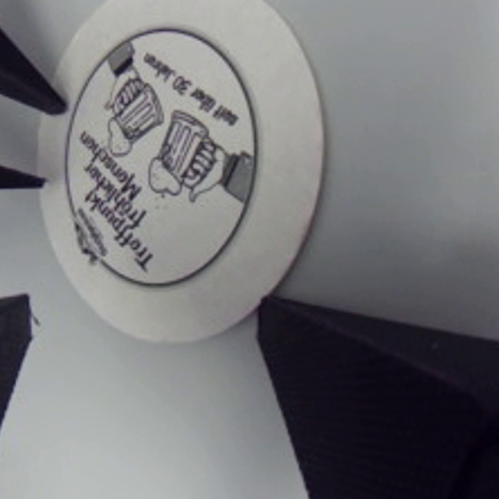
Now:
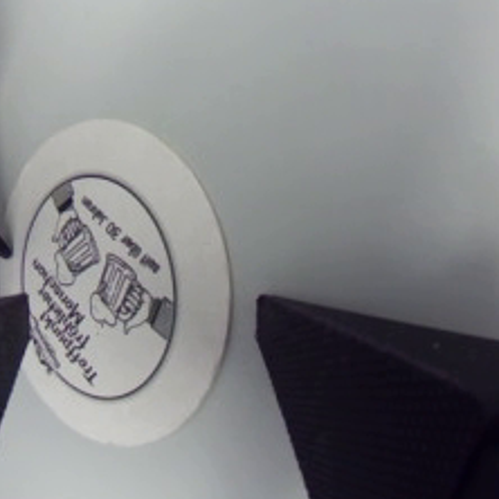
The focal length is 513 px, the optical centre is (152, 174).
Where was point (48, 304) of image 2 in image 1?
[96, 181]
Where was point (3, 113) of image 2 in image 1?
out of view
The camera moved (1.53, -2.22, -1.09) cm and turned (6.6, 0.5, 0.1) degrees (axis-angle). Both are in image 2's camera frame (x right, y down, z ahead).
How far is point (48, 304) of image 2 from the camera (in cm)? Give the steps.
Match in image 1: (96, 181)
Lens distortion: too large to triangulate
Depth ≈ 16.8 cm
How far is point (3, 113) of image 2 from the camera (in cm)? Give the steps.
Match in image 1: out of view, so can't triangulate
Depth ≈ 19.3 cm
